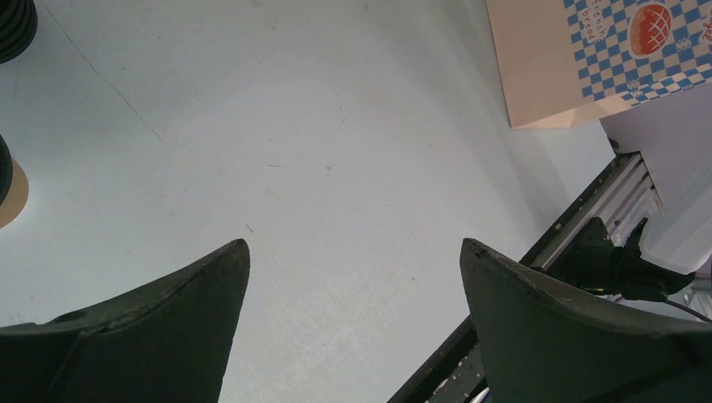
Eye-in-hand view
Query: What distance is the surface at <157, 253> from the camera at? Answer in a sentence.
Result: The range from the camera to the surface at <157, 253> is 30.8 cm.
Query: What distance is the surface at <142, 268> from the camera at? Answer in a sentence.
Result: The range from the camera to the surface at <142, 268> is 30.1 cm.
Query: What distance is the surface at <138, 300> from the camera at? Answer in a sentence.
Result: The range from the camera to the surface at <138, 300> is 8.5 cm.
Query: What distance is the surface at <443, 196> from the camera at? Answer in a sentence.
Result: The range from the camera to the surface at <443, 196> is 46.1 cm.
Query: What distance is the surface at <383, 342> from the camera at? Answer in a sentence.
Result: The range from the camera to the surface at <383, 342> is 39.6 cm.
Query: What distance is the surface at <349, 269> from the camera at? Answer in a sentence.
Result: The range from the camera to the surface at <349, 269> is 38.8 cm.
